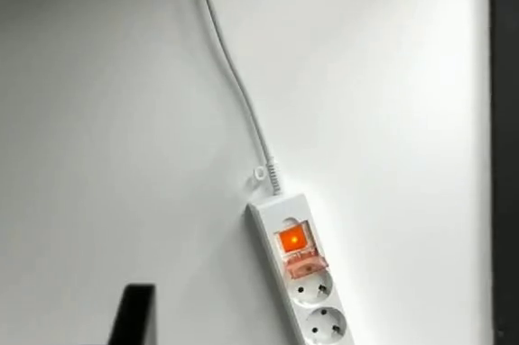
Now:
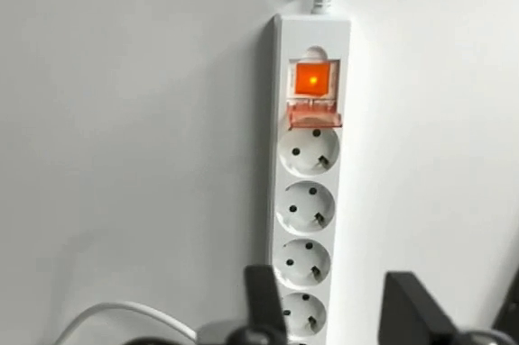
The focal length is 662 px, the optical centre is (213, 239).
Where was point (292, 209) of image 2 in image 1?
[315, 330]
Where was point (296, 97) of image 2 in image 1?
[287, 255]
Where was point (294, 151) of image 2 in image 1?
[299, 290]
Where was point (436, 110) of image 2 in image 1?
[384, 221]
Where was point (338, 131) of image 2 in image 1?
[326, 268]
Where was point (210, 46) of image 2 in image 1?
[211, 240]
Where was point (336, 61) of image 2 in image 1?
[304, 222]
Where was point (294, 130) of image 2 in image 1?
[296, 279]
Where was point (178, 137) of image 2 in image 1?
[211, 311]
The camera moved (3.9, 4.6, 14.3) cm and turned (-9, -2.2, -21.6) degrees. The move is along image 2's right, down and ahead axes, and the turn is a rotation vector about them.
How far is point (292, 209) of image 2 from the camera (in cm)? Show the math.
Same point in image 1: (315, 330)
Lens distortion: small
Without the rotation = (315, 330) rotated by (9, 2.2, 21.6) degrees = (318, 264)
Shift in y = 264 - 209 = 55 px
Pixels from centre = 264 - 239 = 25 px
Depth = (focal length · move down - pixels from centre · move ahead) / shift = (662 · 4.6 - 25 · 14.3) / 55 = (3045.2 - 357.5) / 55 = 2687.7 / 55 = 48.9 cm
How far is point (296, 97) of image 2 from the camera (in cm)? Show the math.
Same point in image 1: (287, 255)
Lens distortion: small
Without the rotation = (287, 255) rotated by (9, 2.2, 21.6) degrees = (321, 184)
Shift in y = 184 - 97 = 87 px
Pixels from centre = 184 - 239 = -55 px
Depth = (focal length · move down - pixels from centre · move ahead) / shift = (662 · 4.6 - (-55) · 14.3) / 87 = (3045.2 - (-786.5)) / 87 = 3831.7 / 87 = 44.0 cm
